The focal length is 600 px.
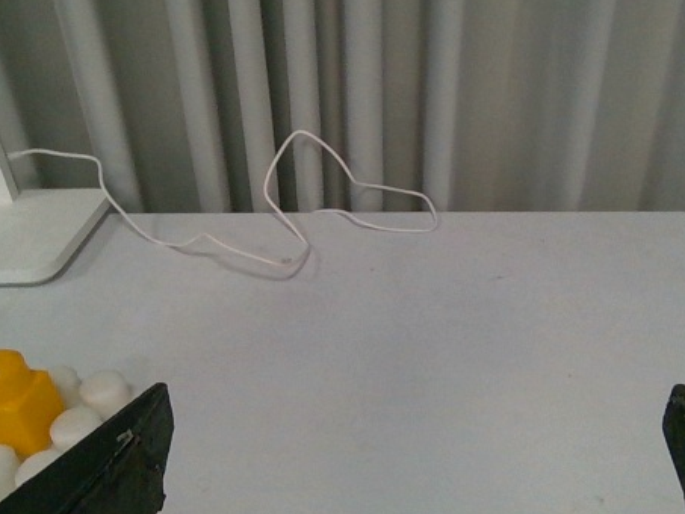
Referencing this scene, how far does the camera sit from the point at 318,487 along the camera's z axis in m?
0.32

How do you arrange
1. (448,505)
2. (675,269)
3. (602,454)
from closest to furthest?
(448,505), (602,454), (675,269)

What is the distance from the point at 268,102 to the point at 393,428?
1.120 ft

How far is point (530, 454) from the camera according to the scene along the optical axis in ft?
1.09

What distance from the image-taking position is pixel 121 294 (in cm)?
48.3

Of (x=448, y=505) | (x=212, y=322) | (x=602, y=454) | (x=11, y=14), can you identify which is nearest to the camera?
(x=448, y=505)

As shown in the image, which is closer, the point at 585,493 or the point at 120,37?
the point at 585,493

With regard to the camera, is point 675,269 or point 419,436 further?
point 675,269

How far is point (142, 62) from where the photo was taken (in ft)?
1.93

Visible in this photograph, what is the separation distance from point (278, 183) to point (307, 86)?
10.4 centimetres

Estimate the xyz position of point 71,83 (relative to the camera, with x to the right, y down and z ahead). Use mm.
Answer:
(-267, -171, 600)

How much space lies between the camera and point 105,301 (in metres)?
0.47

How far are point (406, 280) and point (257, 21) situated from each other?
10.34 inches

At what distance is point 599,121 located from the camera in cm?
58.4

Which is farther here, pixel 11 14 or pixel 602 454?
pixel 11 14

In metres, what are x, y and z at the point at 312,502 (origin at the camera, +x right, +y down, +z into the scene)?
(-0.016, 0.128, 0.312)

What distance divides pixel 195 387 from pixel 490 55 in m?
0.40

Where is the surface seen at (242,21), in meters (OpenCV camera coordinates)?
(-0.087, -0.205, 0.528)

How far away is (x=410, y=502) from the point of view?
0.31 m

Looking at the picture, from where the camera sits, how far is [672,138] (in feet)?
1.96

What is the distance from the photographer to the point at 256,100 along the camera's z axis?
562 millimetres

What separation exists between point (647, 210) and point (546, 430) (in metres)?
0.39
